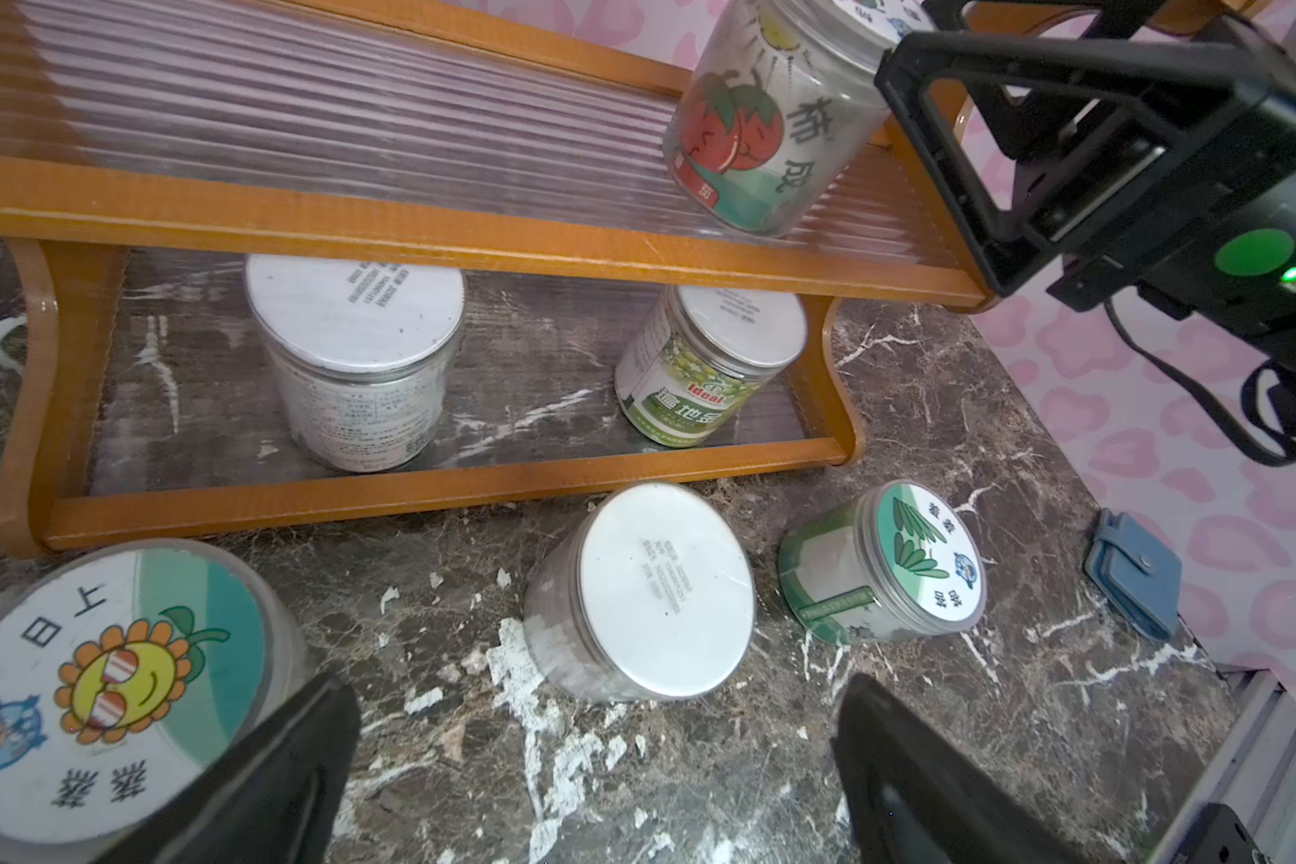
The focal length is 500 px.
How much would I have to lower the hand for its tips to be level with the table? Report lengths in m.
approx. 0.193 meters
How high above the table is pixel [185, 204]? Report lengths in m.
approx. 0.158 meters
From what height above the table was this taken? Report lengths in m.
approx. 0.294 meters
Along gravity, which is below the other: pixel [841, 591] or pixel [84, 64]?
pixel [841, 591]
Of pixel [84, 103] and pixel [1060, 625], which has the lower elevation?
pixel [1060, 625]
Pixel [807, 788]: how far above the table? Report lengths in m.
approx. 0.000 meters
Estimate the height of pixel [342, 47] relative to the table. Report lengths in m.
approx. 0.156 meters
